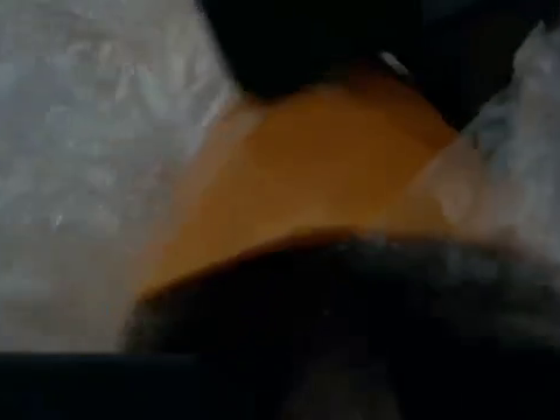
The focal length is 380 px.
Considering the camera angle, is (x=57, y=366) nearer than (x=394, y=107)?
Yes

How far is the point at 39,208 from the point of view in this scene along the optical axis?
15.3 cm

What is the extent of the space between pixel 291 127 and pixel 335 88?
0.58 inches

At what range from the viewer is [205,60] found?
22.4cm

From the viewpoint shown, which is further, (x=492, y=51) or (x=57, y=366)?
(x=492, y=51)

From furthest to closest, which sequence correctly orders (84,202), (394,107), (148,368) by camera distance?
1. (84,202)
2. (394,107)
3. (148,368)

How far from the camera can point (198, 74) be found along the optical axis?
217mm

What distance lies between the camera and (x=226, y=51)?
0.082 meters

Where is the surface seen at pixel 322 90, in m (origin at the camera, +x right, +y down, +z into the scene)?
(0.010, -0.027, 0.085)

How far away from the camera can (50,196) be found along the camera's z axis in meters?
0.157

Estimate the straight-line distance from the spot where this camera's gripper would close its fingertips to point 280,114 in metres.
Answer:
0.049

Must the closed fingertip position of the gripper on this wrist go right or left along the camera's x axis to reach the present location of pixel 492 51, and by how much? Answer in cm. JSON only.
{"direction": "right", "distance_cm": 4.5}

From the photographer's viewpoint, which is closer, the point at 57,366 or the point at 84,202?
the point at 57,366

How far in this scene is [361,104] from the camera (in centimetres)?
8.2

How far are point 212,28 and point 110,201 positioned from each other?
0.102 m

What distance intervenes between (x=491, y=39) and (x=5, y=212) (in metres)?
0.178

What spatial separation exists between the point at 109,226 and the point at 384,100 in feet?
0.386

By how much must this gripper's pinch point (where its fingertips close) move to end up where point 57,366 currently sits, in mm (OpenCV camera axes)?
(-35, -5, -74)

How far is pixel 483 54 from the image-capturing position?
101mm

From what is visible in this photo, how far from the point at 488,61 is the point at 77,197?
15.7 cm

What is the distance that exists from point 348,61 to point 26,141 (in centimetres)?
15.5

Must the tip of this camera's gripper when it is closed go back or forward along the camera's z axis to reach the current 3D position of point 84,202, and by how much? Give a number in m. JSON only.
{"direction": "forward", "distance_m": 0.049}

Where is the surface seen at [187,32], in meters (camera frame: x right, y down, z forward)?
(-0.057, -0.111, 0.237)

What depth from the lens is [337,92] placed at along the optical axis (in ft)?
0.275

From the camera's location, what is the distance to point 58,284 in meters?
0.135

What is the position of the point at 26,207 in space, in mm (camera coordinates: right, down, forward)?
(-100, -1, 152)

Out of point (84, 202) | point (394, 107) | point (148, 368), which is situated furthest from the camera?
point (84, 202)
